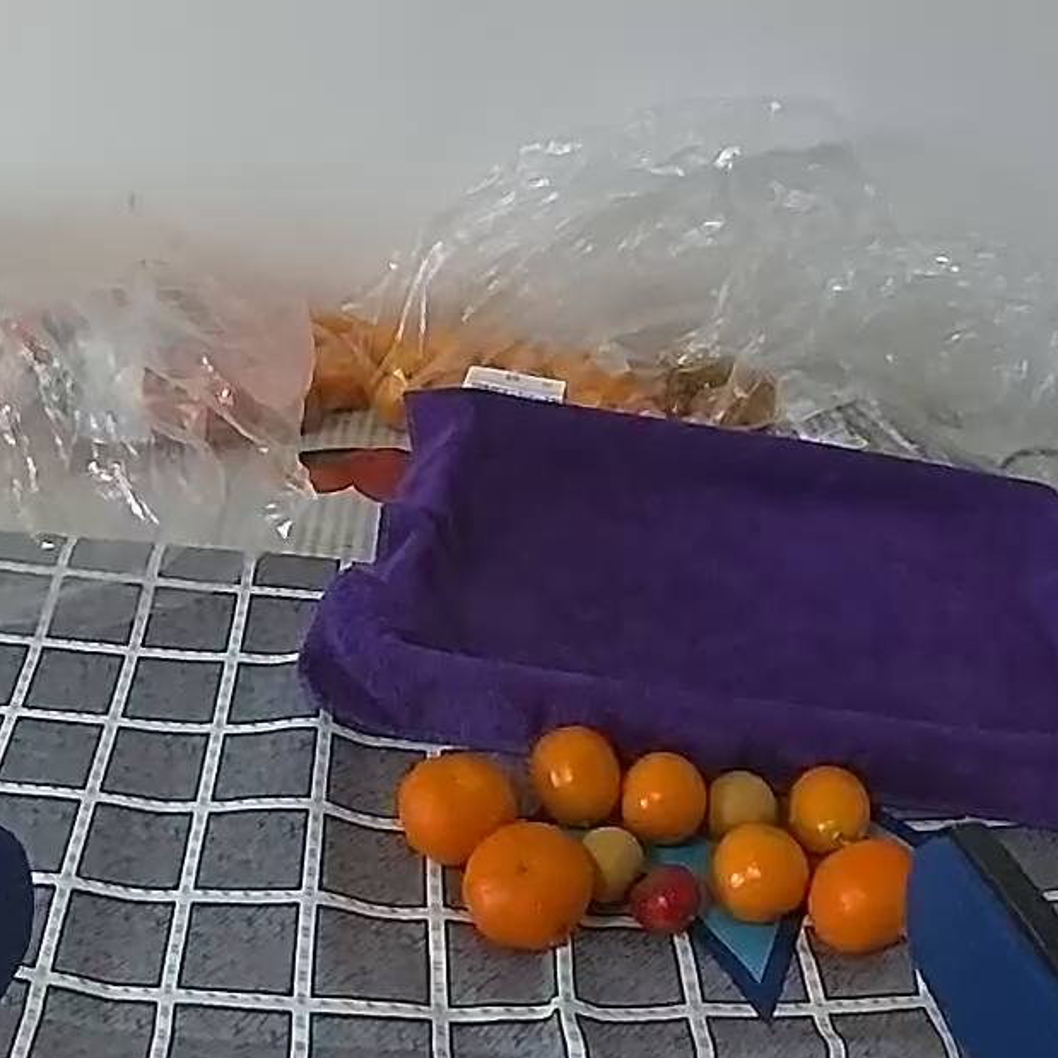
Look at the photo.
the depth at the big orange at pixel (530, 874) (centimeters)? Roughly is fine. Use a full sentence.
Measured from the camera, the big orange at pixel (530, 874) is 31 centimeters away.

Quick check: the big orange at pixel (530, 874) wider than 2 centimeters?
Yep.

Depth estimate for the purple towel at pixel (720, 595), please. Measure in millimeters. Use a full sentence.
The purple towel at pixel (720, 595) sits 476 millimeters from the camera.

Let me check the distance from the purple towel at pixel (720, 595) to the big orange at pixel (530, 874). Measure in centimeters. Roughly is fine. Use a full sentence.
Measured in 3D, the distance from the purple towel at pixel (720, 595) to the big orange at pixel (530, 874) is 20 centimeters.

